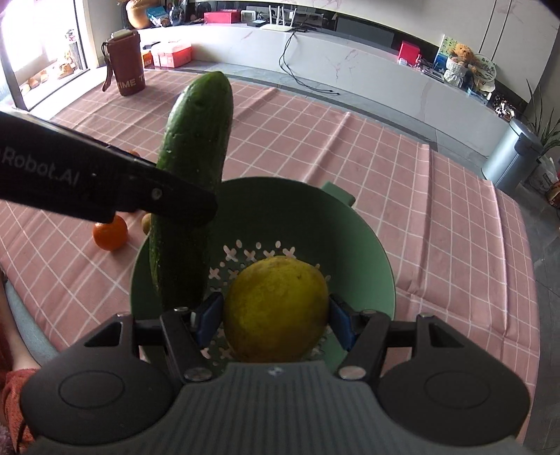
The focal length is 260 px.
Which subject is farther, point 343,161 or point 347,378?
point 343,161

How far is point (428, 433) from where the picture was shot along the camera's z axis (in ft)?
0.109

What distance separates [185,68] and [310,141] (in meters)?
1.706

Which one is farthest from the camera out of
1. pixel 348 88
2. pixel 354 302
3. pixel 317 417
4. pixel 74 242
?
pixel 348 88

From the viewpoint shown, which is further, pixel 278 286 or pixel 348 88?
pixel 348 88

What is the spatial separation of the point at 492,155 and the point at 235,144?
4.793 feet

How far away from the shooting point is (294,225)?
249 mm

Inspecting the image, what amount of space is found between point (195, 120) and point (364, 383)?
0.108 metres

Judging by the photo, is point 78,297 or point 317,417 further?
point 78,297

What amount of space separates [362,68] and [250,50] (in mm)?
750

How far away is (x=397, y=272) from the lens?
27.4 cm

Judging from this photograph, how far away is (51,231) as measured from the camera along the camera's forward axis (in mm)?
268

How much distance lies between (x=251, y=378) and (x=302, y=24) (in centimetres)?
195.0

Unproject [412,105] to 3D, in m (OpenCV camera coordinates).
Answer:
(0.819, -0.785, 1.282)

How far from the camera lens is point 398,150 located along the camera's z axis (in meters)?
0.415

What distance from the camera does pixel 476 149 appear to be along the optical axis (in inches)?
48.56

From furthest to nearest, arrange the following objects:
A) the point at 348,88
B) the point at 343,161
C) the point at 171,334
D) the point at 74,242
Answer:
the point at 348,88, the point at 343,161, the point at 74,242, the point at 171,334

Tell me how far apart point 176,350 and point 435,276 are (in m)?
0.305

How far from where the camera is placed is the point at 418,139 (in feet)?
3.912

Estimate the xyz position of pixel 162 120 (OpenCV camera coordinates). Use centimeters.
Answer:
(-20.8, -21.0, 41.5)

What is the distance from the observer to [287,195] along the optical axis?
23.5 centimetres

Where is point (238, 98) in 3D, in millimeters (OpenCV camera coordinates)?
(-76, -277, 474)

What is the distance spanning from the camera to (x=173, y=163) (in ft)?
0.333
